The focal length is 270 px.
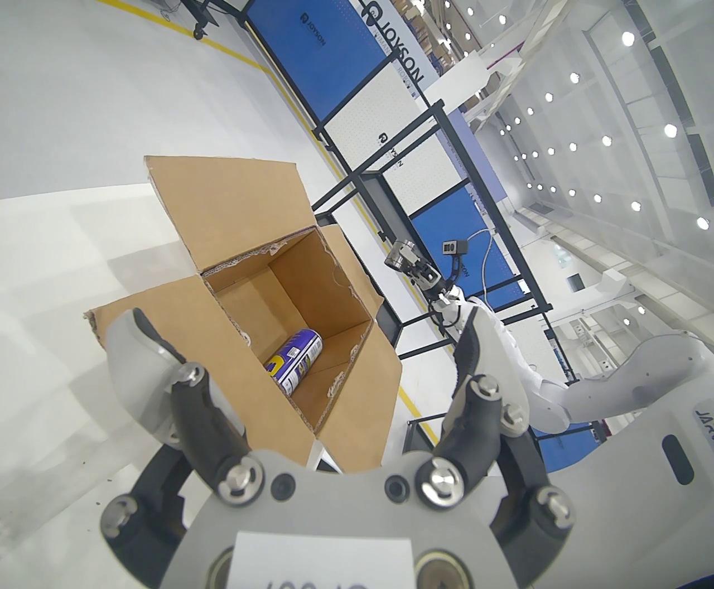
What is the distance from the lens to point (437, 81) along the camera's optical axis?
11.235 ft

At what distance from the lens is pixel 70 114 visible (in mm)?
993

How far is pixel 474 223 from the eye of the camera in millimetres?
2817

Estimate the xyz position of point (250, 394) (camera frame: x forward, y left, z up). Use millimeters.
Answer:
(260, 89, -93)

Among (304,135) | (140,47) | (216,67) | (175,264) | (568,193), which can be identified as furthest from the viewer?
(568,193)

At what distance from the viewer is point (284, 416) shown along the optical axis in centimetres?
28.6

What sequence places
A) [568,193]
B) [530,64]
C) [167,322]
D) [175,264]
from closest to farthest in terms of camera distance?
[167,322] → [175,264] → [530,64] → [568,193]

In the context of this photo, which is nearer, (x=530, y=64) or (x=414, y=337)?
(x=414, y=337)

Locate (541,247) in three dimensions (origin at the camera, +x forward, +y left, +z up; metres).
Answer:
(4.998, -3.845, 0.989)

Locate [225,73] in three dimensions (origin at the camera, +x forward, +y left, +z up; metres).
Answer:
(2.082, 0.949, 1.852)

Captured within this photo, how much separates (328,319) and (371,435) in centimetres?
27.5

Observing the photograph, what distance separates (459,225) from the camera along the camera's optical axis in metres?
2.88

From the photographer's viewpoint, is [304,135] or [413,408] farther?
[304,135]

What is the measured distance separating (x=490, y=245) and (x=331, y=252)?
2632 millimetres

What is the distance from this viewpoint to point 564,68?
3651 mm

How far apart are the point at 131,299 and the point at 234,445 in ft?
0.62

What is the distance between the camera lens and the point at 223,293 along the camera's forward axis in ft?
1.56

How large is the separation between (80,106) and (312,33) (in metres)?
2.61

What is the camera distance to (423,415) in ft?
7.32

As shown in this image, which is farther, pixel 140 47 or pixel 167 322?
pixel 140 47

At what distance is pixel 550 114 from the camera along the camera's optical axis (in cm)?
437.2

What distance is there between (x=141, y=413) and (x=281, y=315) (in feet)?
1.63

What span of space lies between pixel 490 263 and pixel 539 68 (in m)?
3.91
